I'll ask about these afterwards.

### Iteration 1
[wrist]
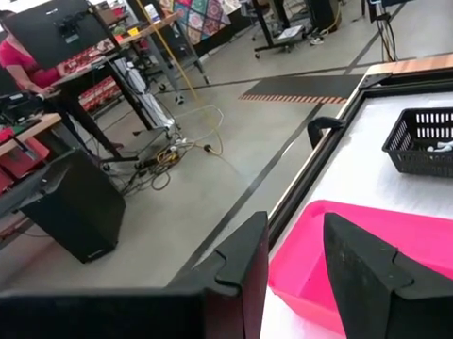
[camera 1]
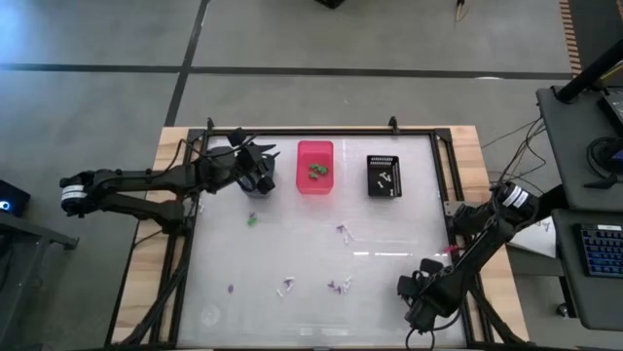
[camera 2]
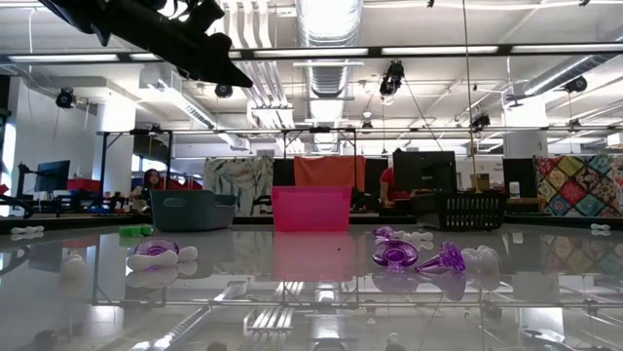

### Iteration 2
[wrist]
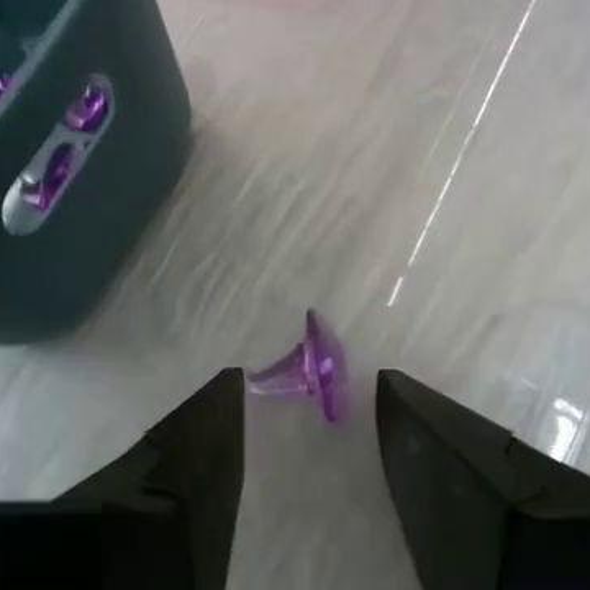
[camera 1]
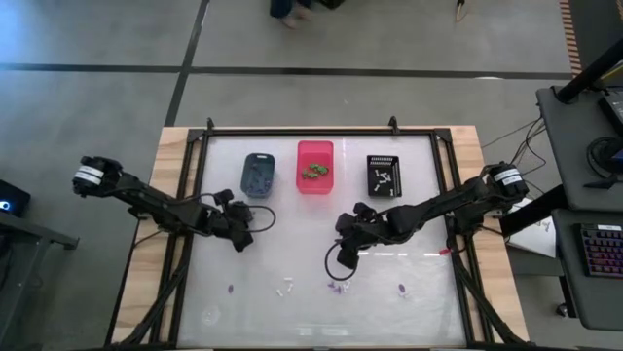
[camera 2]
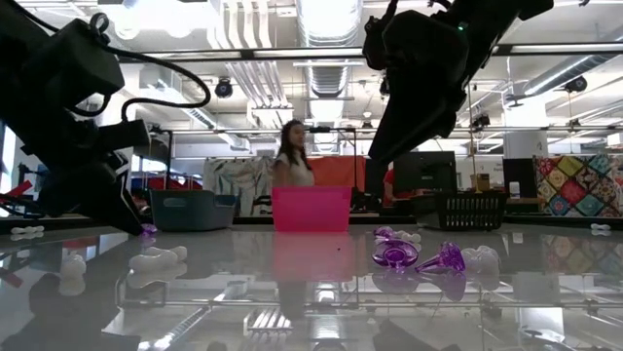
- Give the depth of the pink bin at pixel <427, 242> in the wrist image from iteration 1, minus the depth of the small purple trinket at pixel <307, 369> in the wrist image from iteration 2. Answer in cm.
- 20.1 centimetres
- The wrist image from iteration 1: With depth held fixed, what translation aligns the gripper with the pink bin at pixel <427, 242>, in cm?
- right 15.4 centimetres, down 12.2 centimetres
